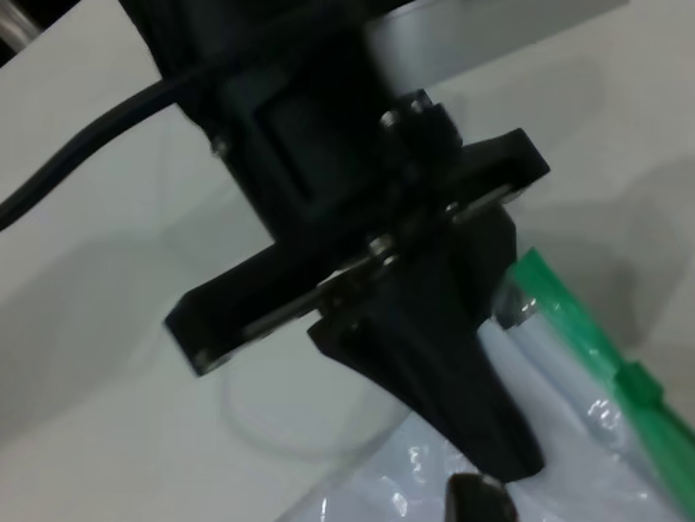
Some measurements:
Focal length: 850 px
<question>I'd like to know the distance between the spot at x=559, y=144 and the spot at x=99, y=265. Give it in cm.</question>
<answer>26.2 centimeters</answer>
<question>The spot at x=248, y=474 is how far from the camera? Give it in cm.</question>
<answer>35.0 centimeters</answer>
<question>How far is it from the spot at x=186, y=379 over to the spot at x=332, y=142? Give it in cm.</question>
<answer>22.1 centimeters</answer>
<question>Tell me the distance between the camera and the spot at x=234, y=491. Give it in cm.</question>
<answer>34.9 centimeters</answer>
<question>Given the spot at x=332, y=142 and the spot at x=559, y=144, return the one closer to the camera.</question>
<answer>the spot at x=332, y=142</answer>
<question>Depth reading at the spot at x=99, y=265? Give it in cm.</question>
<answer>48.5 centimeters</answer>
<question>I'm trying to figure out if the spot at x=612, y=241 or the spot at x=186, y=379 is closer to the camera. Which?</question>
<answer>the spot at x=612, y=241</answer>
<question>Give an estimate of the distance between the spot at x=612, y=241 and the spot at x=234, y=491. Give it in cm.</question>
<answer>18.0 centimeters</answer>
